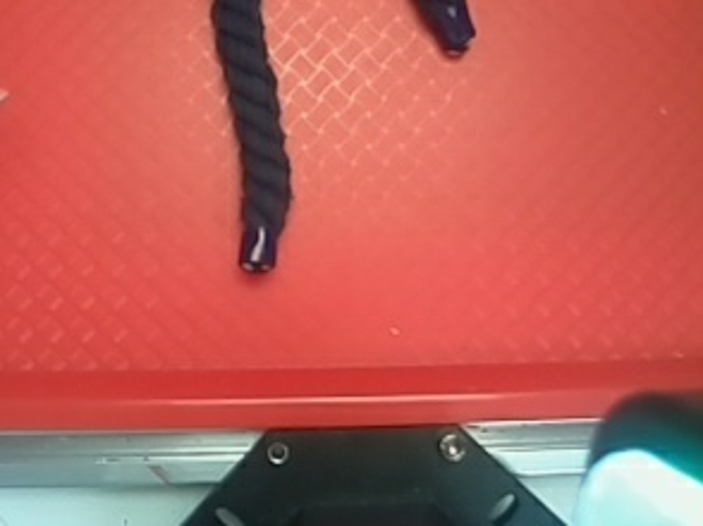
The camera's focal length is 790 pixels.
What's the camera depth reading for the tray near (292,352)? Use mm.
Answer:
Roughly 282 millimetres.
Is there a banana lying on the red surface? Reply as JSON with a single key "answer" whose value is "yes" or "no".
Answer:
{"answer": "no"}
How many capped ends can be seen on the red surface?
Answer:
Two ends
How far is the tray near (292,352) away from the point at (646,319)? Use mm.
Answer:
Roughly 130 millimetres.
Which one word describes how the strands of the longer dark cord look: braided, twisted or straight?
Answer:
Twisted
